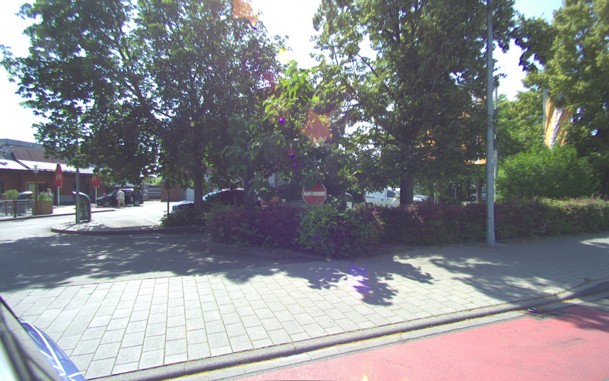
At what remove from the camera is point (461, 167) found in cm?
849

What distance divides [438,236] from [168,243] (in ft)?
24.1

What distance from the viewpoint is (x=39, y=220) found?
17.2m

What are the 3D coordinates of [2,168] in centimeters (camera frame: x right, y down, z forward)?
(-2392, -161, 2544)

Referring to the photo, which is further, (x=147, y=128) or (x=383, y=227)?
(x=147, y=128)

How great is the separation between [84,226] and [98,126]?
425cm

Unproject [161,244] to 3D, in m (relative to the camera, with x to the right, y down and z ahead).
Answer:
(-3.99, 1.54, 9.15)

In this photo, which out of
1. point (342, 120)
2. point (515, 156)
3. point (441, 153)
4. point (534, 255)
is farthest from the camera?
point (515, 156)

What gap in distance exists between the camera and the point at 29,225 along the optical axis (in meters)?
15.0

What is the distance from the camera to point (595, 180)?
12795 millimetres

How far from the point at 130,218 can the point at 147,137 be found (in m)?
6.31

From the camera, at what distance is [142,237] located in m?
11.4

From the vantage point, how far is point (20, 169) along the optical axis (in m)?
27.1

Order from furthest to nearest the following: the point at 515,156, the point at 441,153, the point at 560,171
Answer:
1. the point at 515,156
2. the point at 560,171
3. the point at 441,153

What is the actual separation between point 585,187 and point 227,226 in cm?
1325

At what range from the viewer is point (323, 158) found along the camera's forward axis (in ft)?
26.2

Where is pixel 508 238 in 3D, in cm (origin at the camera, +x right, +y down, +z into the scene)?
(551, 125, 836)

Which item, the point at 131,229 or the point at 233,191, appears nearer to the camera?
the point at 131,229

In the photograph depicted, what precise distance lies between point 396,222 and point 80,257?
742 centimetres

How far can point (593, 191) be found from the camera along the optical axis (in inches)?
468

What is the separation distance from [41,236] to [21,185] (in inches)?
910

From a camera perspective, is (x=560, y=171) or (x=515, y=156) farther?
(x=515, y=156)

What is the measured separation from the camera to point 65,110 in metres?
11.7
